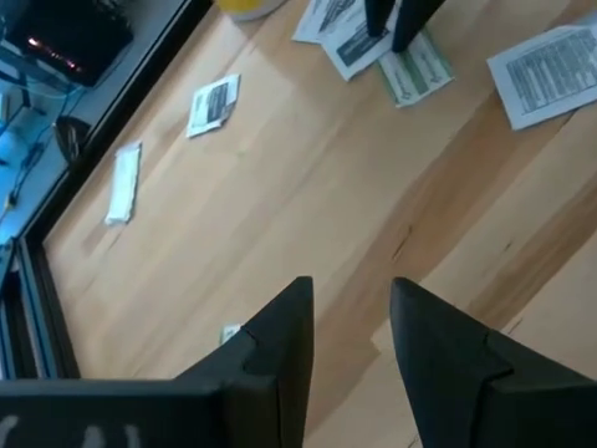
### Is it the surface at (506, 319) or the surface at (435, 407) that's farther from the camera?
the surface at (506, 319)

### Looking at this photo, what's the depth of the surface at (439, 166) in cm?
roughly 22.6 cm

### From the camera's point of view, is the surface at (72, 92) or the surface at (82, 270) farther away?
the surface at (72, 92)

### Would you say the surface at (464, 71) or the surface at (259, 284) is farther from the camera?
the surface at (259, 284)

